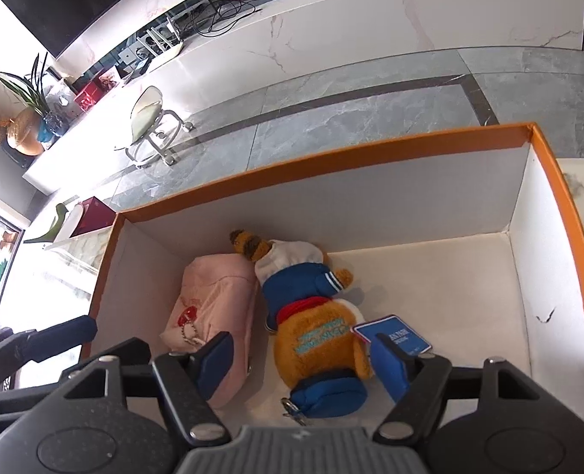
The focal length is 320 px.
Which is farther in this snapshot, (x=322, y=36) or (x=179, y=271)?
(x=322, y=36)

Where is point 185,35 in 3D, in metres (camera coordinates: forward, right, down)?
(1.207, -0.494, -0.938)

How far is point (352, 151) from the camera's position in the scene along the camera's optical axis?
16.4cm

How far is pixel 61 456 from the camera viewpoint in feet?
0.124

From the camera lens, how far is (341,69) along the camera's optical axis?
1.125m

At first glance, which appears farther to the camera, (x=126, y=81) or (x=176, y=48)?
(x=126, y=81)

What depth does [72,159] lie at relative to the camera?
1.635 m

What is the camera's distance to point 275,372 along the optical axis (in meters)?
0.227

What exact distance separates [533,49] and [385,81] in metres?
0.667

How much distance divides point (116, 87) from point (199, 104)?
21.31 inches

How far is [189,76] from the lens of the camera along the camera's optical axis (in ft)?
3.988

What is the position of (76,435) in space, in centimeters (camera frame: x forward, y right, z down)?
(4.3, -4.4, 3.8)

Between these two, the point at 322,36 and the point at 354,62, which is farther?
the point at 354,62

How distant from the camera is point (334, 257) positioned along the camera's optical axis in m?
0.261

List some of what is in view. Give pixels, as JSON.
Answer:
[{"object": "blue card tag", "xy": [394, 336]}]

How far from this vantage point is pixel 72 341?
16.2 centimetres

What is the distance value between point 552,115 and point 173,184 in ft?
4.388

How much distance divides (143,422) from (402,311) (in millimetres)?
201
